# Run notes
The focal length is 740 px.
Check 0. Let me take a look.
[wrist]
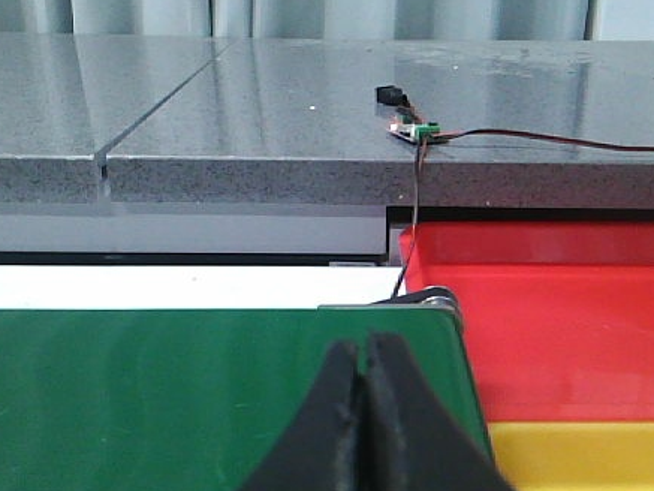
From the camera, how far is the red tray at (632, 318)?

Around 0.529 m

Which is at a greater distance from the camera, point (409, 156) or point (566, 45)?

Point (566, 45)

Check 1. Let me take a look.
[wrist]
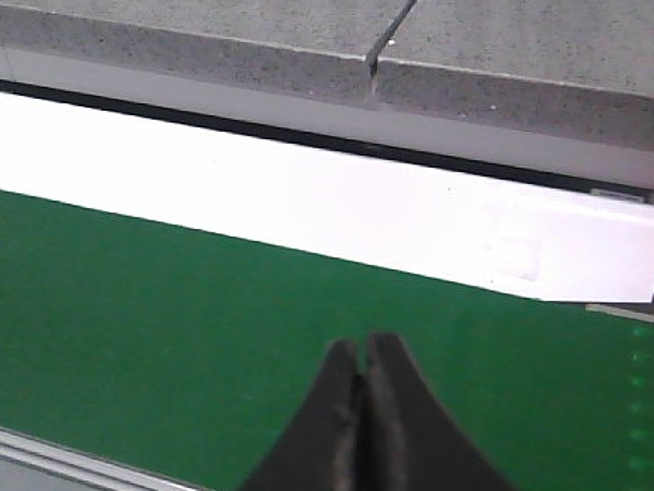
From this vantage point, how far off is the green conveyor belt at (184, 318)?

Around 0.388 m

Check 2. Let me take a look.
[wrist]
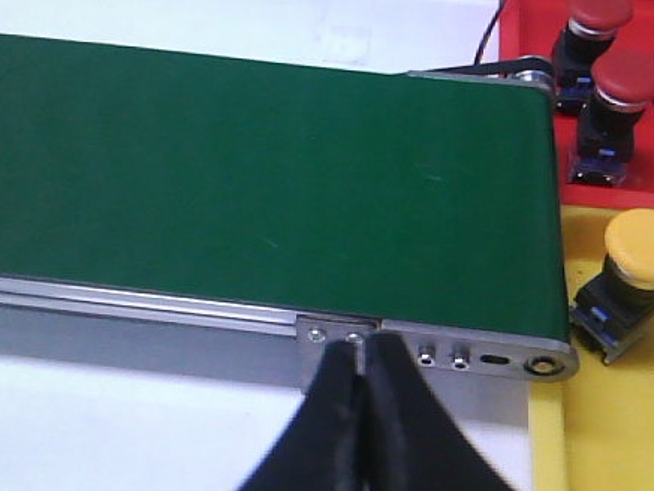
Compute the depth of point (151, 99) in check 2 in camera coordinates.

Around 0.370 m

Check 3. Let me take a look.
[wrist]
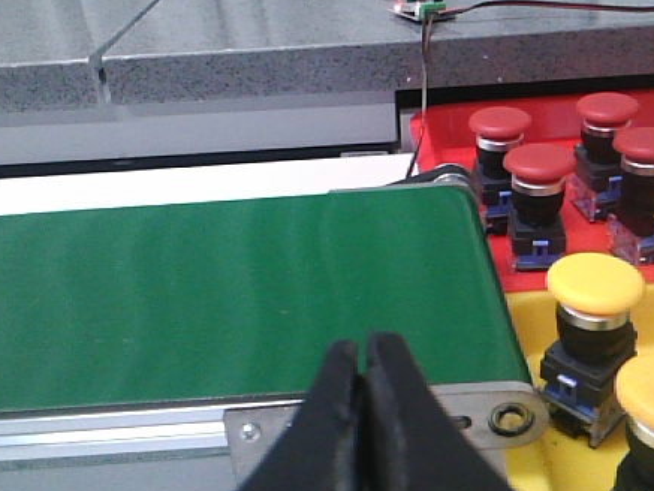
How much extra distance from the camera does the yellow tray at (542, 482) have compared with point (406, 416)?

Around 0.190 m

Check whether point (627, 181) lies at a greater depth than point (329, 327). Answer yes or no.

Yes

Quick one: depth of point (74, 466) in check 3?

Around 0.289 m

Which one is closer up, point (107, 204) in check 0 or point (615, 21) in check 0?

Point (107, 204) in check 0

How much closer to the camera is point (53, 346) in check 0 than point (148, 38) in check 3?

0.204 m

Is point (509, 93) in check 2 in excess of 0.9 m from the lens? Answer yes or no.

No

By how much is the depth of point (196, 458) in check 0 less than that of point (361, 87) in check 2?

0.073 m

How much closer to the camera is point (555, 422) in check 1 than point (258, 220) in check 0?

0.278 m

